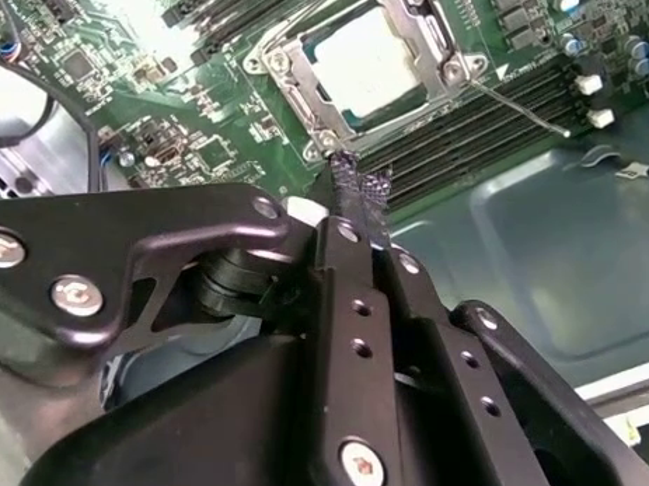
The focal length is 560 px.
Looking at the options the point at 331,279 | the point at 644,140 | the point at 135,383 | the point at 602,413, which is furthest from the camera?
the point at 135,383

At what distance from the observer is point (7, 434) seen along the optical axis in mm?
62

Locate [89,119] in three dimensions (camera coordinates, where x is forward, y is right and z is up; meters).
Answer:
(0.271, -0.118, 0.062)

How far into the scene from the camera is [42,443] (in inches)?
2.46

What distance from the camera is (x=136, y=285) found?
0.09 m

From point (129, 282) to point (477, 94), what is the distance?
9.49 inches

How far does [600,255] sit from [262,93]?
6.77 inches

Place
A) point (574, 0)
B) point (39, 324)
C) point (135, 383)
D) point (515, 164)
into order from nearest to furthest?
point (39, 324), point (574, 0), point (515, 164), point (135, 383)

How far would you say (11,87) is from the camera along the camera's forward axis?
285mm

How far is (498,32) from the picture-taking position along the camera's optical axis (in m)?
0.26

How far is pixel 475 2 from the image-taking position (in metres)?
0.26

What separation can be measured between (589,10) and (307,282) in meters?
0.23

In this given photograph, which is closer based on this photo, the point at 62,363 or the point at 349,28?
the point at 62,363

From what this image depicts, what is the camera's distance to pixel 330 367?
2.99 inches

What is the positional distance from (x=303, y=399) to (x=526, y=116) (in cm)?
25.1

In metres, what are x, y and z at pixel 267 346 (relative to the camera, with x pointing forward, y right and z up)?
(0.085, -0.009, -0.016)

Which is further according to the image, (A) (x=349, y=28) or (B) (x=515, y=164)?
(B) (x=515, y=164)

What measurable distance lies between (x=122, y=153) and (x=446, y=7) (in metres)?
0.18

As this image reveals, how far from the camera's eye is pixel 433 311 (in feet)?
0.37

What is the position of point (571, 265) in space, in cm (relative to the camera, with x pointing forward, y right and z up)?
(24.1, 10.5, -1.0)

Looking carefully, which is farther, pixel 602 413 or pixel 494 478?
pixel 602 413

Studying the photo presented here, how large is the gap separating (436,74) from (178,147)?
0.14m

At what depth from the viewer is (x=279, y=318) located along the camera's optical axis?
4.44 inches
